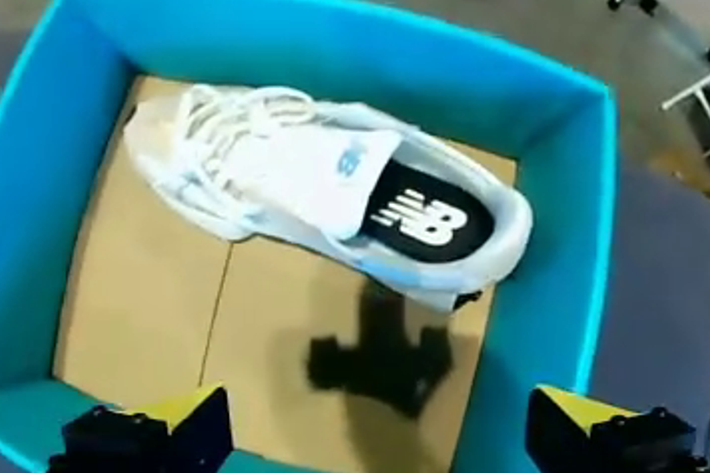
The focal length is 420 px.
(1) Ignore everything else; how wide is the shoe (mm)?
Solution: 82 mm
(2) From where this photo was taken, how far away is the shoe (mm)?
Solution: 209 mm
